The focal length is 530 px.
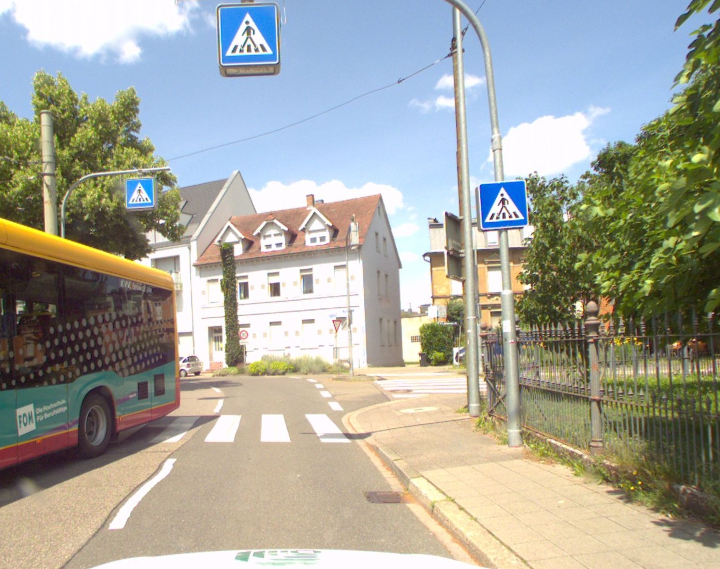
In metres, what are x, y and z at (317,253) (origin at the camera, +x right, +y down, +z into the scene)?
(-3.18, -2.10, 38.31)

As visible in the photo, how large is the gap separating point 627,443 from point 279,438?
16.9ft

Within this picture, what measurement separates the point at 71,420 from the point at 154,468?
1.31 m

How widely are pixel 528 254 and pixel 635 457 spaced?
727 cm

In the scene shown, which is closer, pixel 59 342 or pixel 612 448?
pixel 612 448

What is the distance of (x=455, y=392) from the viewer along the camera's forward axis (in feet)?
54.1

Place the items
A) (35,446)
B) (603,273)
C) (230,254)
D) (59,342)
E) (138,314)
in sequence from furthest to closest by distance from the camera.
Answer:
(230,254) > (138,314) > (603,273) > (59,342) > (35,446)

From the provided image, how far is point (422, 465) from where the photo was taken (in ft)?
21.0

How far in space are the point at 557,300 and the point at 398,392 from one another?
734 cm

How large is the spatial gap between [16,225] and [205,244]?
37.3 meters

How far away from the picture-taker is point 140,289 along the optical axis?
8.99m

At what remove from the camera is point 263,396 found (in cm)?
1605

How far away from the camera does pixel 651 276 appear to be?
468 cm

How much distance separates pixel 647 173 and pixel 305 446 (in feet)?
18.8

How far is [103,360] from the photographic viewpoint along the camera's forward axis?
24.2ft

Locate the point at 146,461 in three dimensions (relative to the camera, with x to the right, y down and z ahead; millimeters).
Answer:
(-2943, 2397, 6769)

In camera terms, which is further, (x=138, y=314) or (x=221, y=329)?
(x=221, y=329)

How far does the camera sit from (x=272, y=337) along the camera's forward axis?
38.9m

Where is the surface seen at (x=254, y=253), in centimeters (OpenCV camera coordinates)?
(-813, -228, 3994)

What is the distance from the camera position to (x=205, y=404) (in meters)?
14.2

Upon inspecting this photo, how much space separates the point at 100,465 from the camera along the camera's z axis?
21.6 feet

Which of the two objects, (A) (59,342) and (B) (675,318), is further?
(A) (59,342)

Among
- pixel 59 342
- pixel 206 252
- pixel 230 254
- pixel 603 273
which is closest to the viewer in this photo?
pixel 59 342
